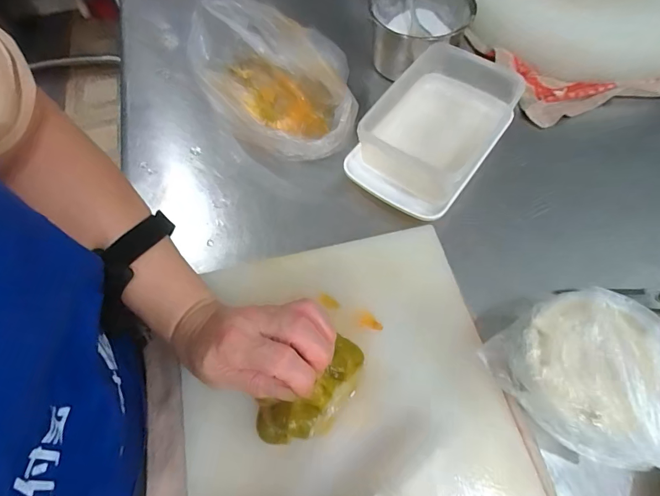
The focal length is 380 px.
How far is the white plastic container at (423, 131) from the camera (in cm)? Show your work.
Edges: (483, 58), (380, 200)
Physical size ≈ 20.7 cm
Apparent size = √((483 − 380)² + (200 − 58)²) = 175 px
Distance from the camera = focal length × physical size / apparent size = 380 × 20.7 / 175 = 44.9 cm
